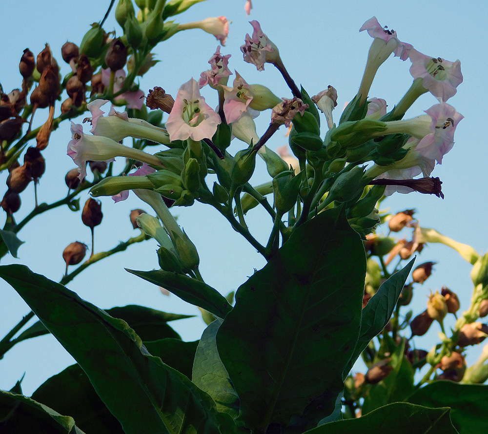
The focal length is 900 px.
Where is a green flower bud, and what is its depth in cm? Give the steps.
Location: (286, 190)
Opposite edges: (281, 212), (291, 170)
Apparent size = √((291 - 281)² + (212 - 170)²) = 43 px
Physical size ≈ 2.0 cm
Distance from the camera = focal length · physical size / apparent size = 900 · 2.0 / 43 = 41.9 cm
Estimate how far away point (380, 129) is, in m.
0.415
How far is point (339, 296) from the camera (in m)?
0.380
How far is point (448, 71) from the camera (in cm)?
43.3
